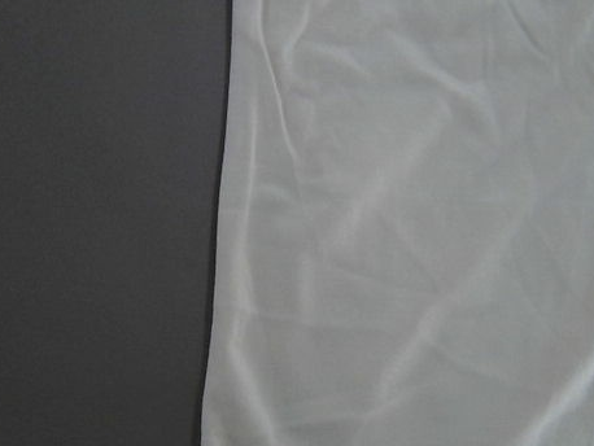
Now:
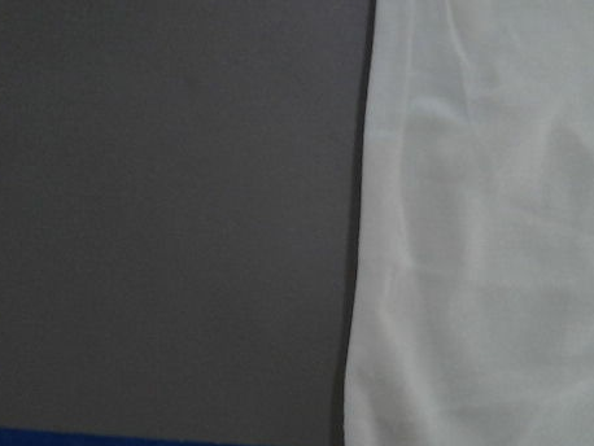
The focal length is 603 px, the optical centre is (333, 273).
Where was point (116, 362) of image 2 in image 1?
out of view
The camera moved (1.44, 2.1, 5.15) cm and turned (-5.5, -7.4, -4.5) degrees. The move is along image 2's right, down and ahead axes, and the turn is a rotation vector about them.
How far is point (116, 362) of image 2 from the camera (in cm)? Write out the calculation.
In image 1: out of view, so can't triangulate
Depth by eye ~ 14.6 cm
